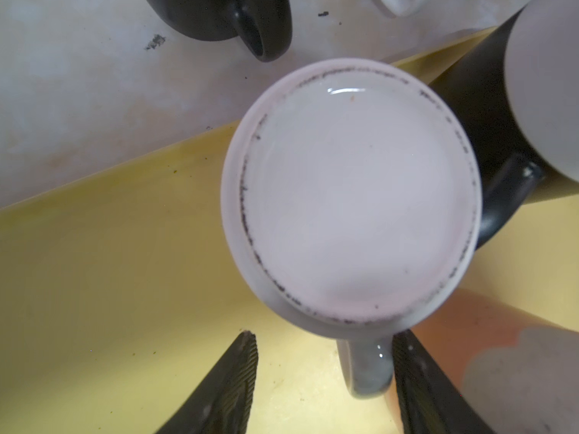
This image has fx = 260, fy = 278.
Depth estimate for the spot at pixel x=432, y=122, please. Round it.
7 centimeters
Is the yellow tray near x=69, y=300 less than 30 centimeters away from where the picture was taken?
Yes
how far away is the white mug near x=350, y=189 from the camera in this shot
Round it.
7 centimeters
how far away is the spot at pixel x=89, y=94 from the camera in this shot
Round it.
16 centimeters
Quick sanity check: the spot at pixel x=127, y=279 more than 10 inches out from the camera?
No
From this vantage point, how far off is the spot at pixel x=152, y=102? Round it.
16 centimeters
